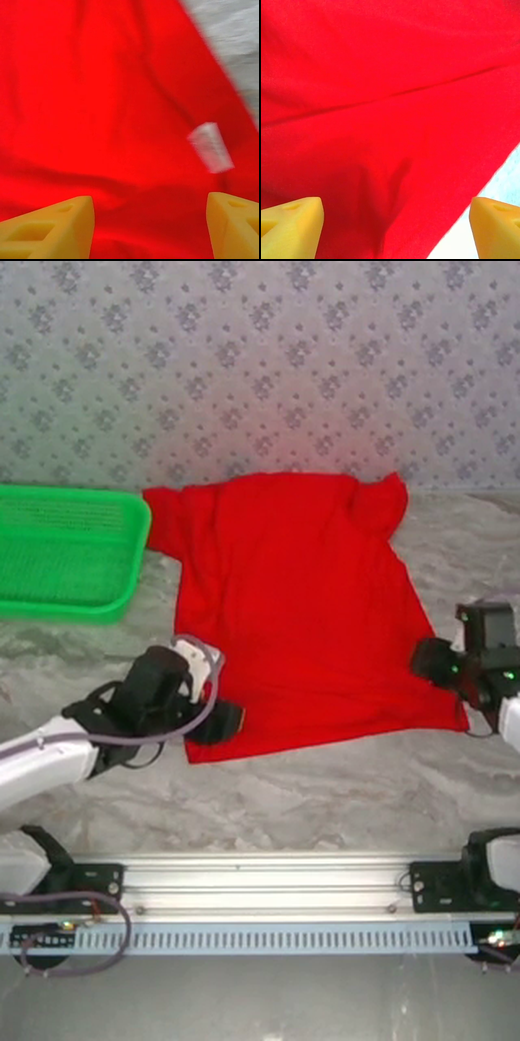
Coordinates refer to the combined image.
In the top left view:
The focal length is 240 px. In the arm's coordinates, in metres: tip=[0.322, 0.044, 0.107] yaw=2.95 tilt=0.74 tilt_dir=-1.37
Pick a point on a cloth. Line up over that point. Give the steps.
Cloth: at (72, 90)
Spot straight below the gripper: (189, 188)
Error right in the image ≈ -0.101 m
Error up in the image ≈ 0.087 m
Image right, in the arm's axes = (cos(yaw), sin(yaw)) = (cos(2.95), sin(2.95)) = (-0.982, 0.190)
Image up, in the arm's axes = (-sin(yaw), cos(yaw)) = (-0.190, -0.982)
Move = error right · image right + error up · image up = -0.101 · (-0.982, 0.190) + 0.087 · (-0.190, -0.982) = (0.083, -0.105) m
Goal = tip + move = (0.322, 0.044) + (0.083, -0.105) = (0.405, -0.061) m
Distance to move = √(0.083² + (-0.105)²) = 0.134 m
Lined up to begin with (within 0.02 m)? 0.134 ≥ 0.02, so no
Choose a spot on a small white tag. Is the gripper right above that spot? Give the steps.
Small white tag: at (211, 146)
Spot straight below the gripper: (189, 188)
Error right in the image ≈ 0.019 m
Error up in the image ≈ 0.030 m
Image right, in the arm's axes = (cos(yaw), sin(yaw)) = (cos(2.95), sin(2.95)) = (-0.982, 0.190)
Image up, in the arm's axes = (-sin(yaw), cos(yaw)) = (-0.190, -0.982)
Move = error right · image right + error up · image up = 0.019 · (-0.982, 0.190) + 0.030 · (-0.190, -0.982) = (-0.024, -0.026) m
Goal = tip + move = (0.322, 0.044) + (-0.024, -0.026) = (0.298, 0.018) m
Distance to move = √((-0.024)² + (-0.026)²) = 0.035 m
Lined up (within 0.02 m)? 0.035 ≥ 0.02, so no
